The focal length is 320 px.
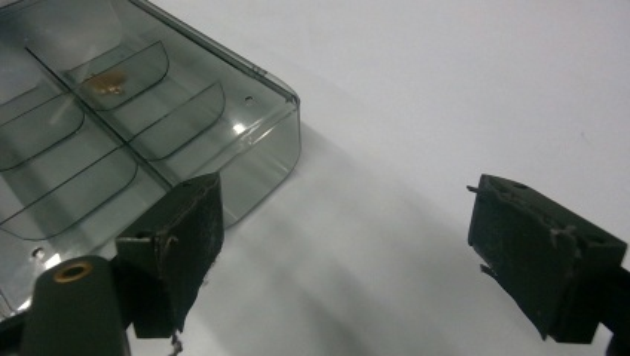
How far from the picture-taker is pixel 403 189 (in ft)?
0.558

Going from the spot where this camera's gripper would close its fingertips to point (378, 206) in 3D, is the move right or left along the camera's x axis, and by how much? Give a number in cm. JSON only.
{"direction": "right", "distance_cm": 2.4}

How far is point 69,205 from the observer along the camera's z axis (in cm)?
16.6

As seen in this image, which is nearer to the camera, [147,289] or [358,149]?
[147,289]

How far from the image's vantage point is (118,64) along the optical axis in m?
0.229

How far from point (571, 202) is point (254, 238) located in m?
0.162

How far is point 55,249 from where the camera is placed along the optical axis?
0.152 meters

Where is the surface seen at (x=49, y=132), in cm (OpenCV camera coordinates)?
(-15.9, -2.7, 19.3)

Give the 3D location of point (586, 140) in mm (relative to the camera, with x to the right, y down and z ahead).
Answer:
(159, -22, 188)

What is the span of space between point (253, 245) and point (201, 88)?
11.3 centimetres

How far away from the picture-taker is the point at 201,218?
79 millimetres

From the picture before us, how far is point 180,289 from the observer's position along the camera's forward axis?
0.230 feet

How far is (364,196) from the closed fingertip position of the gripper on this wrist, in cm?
5.8

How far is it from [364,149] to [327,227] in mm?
54

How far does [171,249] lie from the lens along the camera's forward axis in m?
0.066

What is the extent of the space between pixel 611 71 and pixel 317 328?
0.260m

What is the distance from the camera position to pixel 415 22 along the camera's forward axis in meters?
0.256

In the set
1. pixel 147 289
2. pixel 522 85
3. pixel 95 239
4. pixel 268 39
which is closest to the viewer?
pixel 147 289

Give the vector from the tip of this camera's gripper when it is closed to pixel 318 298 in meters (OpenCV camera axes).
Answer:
(-0.007, 0.046, 0.027)

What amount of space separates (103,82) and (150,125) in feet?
0.191

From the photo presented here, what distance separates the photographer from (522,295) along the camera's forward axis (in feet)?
0.244

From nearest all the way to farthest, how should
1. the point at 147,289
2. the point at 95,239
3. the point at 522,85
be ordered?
the point at 147,289 < the point at 95,239 < the point at 522,85

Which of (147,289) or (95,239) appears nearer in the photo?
(147,289)

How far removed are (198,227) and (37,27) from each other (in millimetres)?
215

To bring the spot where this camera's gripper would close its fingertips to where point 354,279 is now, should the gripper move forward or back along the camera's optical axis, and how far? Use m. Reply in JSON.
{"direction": "forward", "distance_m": 0.032}

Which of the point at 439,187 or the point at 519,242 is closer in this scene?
the point at 519,242

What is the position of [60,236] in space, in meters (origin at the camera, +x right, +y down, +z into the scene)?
(-0.124, 0.029, 0.156)
